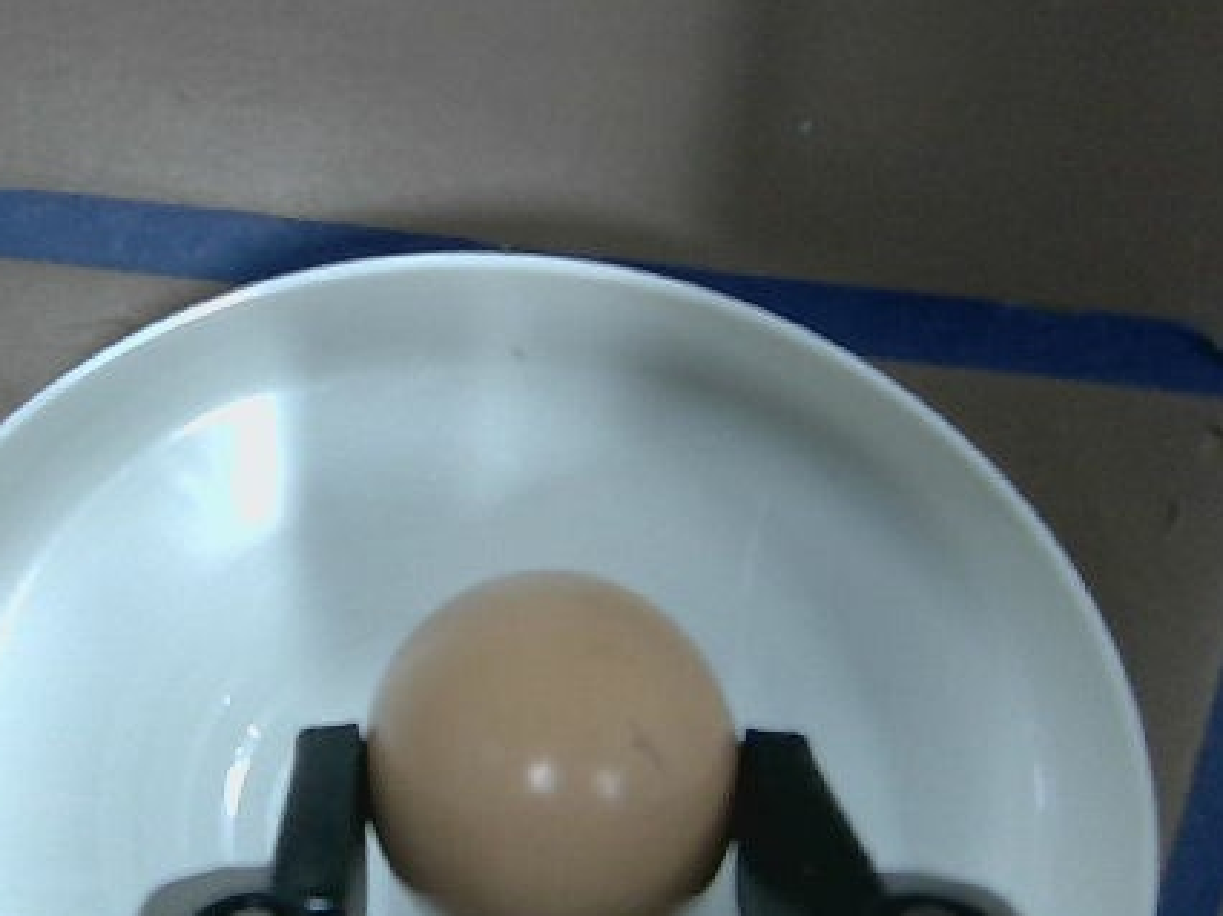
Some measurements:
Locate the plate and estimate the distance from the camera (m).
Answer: x=70, y=636, 0.193 m
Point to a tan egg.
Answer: x=555, y=759
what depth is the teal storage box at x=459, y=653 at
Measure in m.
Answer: Not in view.
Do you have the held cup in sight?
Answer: No.
